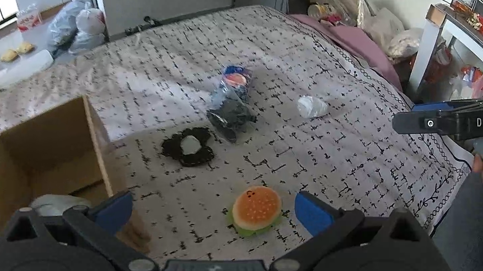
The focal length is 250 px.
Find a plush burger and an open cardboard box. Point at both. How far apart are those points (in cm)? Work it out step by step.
Plush burger: pixel (256, 210), depth ≈ 26.6 cm
Open cardboard box: pixel (51, 151), depth ≈ 30.9 cm
Gap across the image ≈ 29.3 cm
Depth gap = 30.9 − 26.6 = 4.3 cm
Straight-line distance = √(gap across the image² + depth gap²) = √(29.3² + 4.3²) = 29.6 cm
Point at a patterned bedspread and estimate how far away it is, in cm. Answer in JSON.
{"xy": [284, 51], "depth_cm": 53.0}
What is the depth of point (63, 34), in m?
1.310
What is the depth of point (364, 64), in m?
0.514
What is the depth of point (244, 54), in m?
0.533
